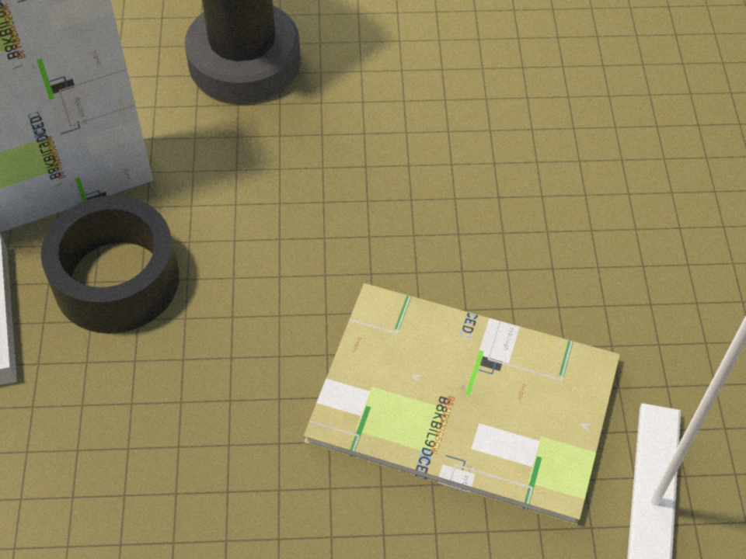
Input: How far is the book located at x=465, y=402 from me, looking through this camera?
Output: Close to 91.5 cm.
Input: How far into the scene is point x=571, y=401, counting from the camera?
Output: About 91.7 cm from the camera.
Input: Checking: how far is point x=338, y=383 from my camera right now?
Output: It's 92.3 cm away.
